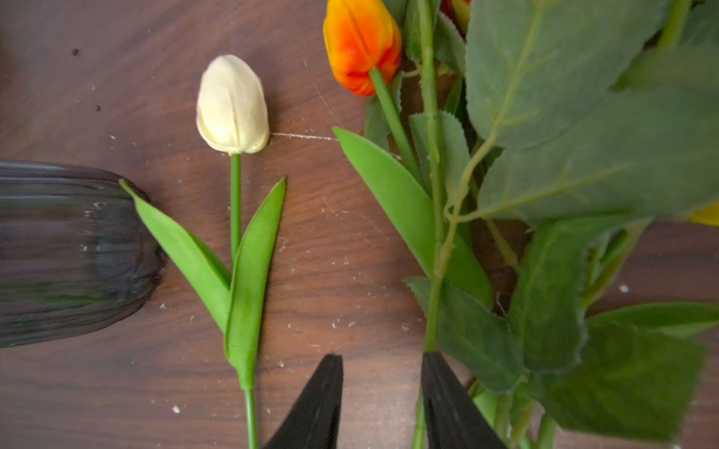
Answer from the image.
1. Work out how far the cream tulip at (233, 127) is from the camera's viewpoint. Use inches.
5.3
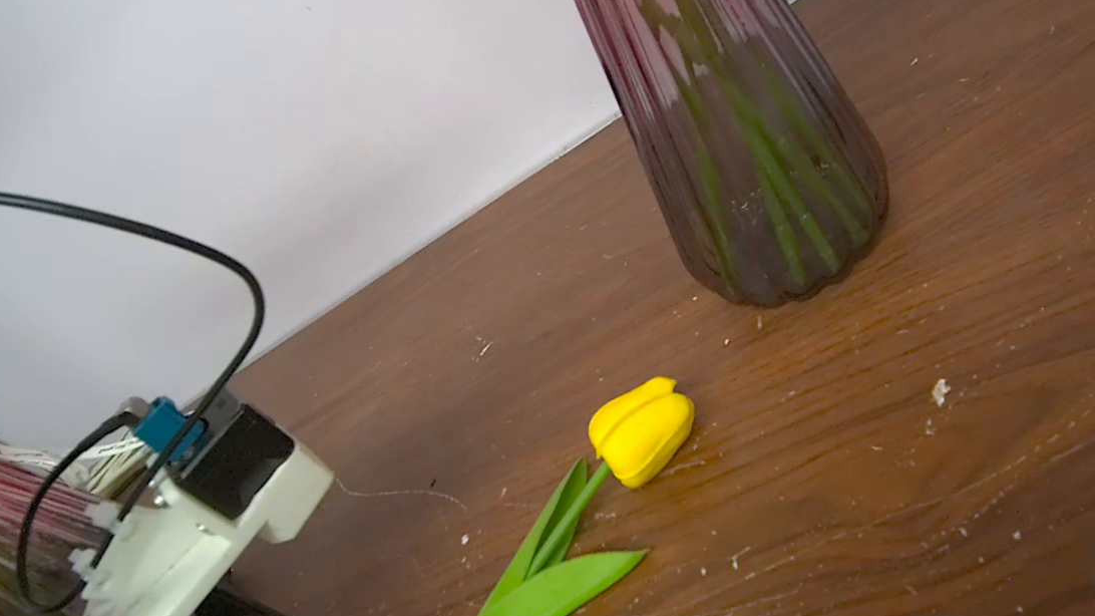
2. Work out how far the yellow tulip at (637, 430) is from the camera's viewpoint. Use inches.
11.3
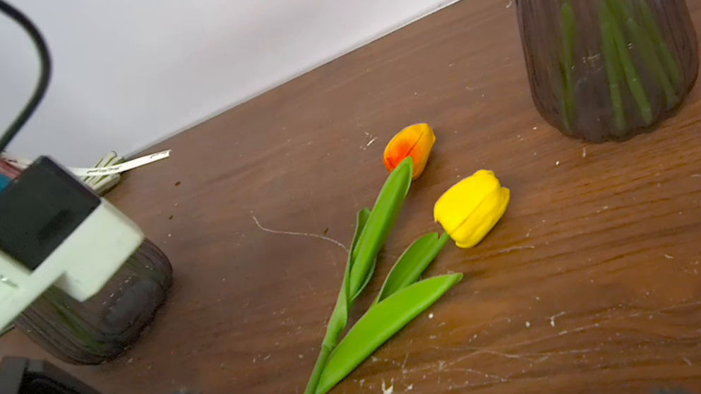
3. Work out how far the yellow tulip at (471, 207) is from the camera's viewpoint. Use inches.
11.0
